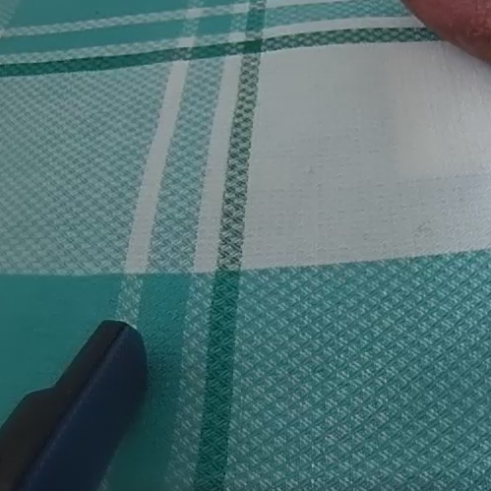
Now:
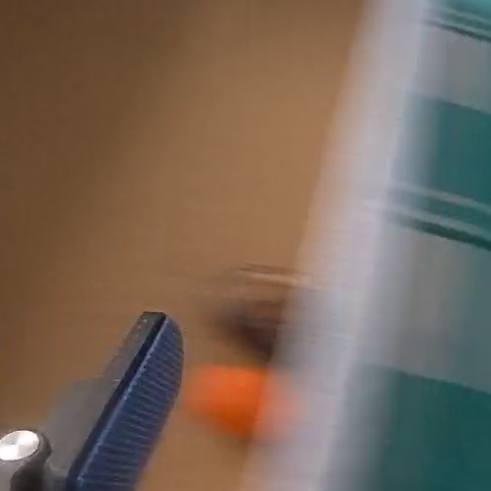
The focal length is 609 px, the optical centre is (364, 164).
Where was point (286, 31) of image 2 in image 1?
out of view
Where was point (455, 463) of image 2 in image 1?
out of view
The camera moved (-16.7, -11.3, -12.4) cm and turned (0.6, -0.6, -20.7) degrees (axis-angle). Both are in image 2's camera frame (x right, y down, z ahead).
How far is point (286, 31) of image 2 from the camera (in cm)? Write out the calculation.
In image 1: out of view, so can't triangulate
Estimated depth ~ 38.1 cm
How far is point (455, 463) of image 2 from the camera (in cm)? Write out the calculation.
In image 1: out of view, so can't triangulate
Estimated depth ~ 23.1 cm
